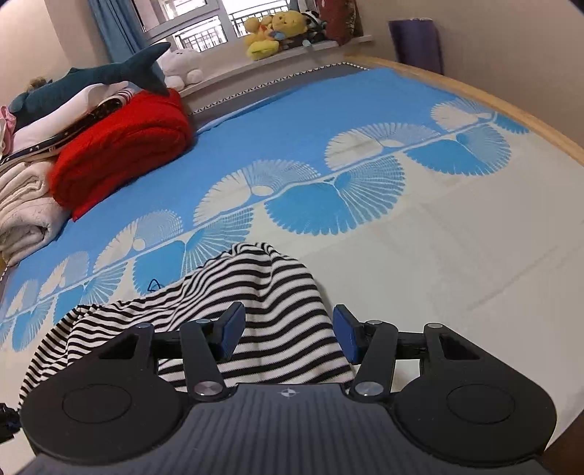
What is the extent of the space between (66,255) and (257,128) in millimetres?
744

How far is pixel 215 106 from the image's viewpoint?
45.91 inches

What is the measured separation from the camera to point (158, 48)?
0.679 m

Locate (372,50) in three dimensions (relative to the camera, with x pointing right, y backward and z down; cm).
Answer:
(43.9, -112.1, -102.9)

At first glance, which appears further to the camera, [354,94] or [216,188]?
[354,94]

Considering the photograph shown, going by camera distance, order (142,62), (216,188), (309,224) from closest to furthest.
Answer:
(309,224) → (216,188) → (142,62)

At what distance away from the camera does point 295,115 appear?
2.556 feet

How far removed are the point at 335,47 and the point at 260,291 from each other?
4.444 ft

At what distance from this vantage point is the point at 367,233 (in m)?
0.382

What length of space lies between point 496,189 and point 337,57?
3.880ft

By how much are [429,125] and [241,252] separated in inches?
21.07

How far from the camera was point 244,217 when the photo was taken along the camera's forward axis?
494mm

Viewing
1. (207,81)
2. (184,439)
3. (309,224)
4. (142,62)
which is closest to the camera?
(184,439)

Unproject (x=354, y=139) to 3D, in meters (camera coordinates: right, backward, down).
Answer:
(0.149, -0.578, -0.242)

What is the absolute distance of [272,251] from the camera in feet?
1.070

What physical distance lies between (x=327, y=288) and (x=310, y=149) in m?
0.377

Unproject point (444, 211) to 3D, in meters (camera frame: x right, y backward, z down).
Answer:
(0.234, -0.364, -0.052)

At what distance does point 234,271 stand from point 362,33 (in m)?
1.445

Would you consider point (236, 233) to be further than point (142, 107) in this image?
No

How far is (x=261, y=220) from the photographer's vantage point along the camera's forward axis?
1.554ft

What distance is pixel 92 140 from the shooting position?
671 mm

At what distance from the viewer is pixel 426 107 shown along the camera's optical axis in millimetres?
610

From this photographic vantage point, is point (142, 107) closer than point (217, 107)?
Yes
